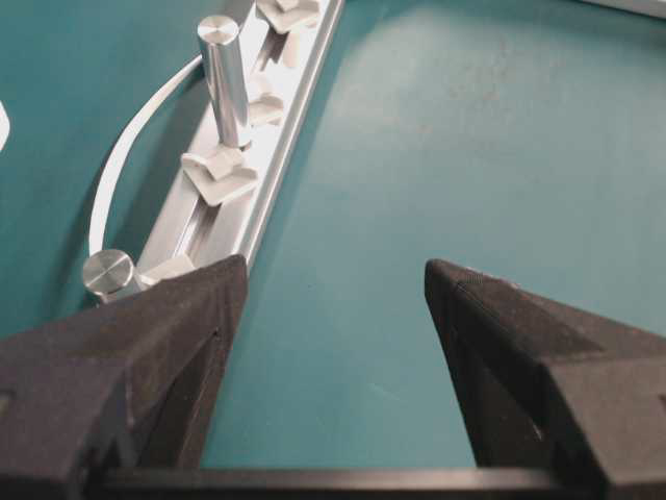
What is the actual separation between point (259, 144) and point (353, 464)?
0.364ft

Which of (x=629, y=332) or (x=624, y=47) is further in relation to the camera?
(x=624, y=47)

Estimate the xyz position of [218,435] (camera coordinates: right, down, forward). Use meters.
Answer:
(-0.033, 0.061, 0.214)

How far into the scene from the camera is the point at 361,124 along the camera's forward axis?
0.272 meters

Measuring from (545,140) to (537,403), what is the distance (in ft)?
0.647

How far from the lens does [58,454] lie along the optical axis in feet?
0.286

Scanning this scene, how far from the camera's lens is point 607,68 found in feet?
0.950

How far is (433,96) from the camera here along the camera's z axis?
0.280 metres

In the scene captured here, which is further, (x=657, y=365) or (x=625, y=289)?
(x=625, y=289)

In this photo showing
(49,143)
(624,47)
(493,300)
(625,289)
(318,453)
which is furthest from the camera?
(624,47)

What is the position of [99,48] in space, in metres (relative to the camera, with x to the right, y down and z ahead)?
(-0.097, -0.086, 0.288)

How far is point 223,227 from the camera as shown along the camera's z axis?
0.214 m

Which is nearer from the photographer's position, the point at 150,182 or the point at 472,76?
the point at 150,182

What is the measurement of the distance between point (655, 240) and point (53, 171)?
0.765 ft

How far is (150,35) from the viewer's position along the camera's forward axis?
29.2 cm

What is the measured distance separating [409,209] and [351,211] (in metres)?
0.022

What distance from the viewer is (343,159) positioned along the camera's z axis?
264 millimetres

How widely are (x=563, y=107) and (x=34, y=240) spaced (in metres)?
0.218

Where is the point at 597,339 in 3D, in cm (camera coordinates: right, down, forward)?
(4.2, 1.4, 10.0)

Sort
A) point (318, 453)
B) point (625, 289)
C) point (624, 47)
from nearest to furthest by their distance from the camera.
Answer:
point (318, 453), point (625, 289), point (624, 47)

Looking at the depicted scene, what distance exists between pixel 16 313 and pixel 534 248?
0.189 metres

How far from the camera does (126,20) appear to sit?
11.64 inches

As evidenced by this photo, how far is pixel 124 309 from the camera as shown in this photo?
4.71 inches
